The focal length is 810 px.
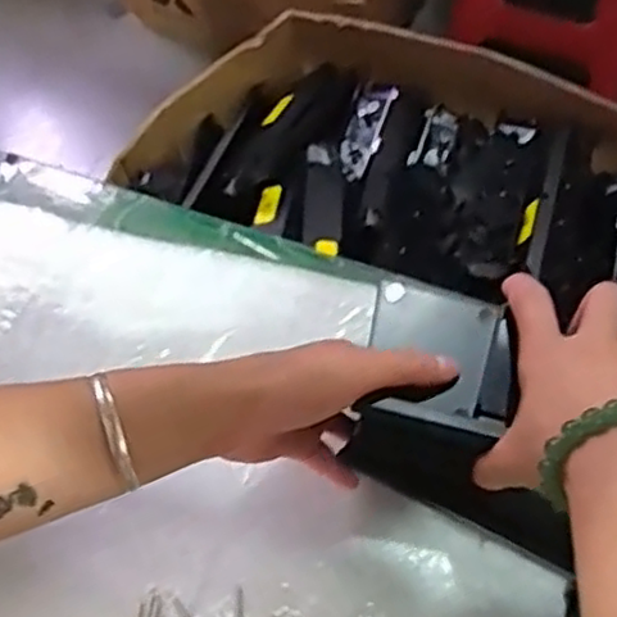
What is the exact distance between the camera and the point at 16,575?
0.476 meters

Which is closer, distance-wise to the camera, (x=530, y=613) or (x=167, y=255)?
(x=530, y=613)

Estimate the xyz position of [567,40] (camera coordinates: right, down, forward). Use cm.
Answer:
(48.1, -48.9, 153.5)

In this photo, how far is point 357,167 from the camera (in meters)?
1.053

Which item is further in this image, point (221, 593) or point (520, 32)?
point (520, 32)

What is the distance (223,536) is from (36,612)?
0.368 feet

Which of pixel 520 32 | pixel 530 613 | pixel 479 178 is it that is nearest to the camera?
pixel 530 613

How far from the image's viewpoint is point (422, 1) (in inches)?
70.74

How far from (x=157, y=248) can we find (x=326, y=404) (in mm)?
244

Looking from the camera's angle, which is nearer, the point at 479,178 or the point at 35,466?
the point at 35,466

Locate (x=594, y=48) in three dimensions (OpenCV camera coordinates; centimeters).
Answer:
(54.0, -48.4, 155.5)

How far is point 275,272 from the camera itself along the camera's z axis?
0.574 metres

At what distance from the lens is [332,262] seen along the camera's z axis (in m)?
0.592

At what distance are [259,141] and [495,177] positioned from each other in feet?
0.928

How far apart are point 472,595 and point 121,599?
204 millimetres

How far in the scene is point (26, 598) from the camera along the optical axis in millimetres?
470

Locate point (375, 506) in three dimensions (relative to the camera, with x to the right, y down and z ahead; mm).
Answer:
(40, 119, 479)

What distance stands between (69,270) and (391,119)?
0.575m

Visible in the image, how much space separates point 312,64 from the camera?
1086 mm

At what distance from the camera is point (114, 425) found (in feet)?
1.195

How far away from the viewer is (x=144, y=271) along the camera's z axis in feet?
1.906

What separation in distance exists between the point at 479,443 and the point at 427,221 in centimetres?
55.5

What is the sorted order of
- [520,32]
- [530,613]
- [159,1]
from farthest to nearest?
[159,1]
[520,32]
[530,613]
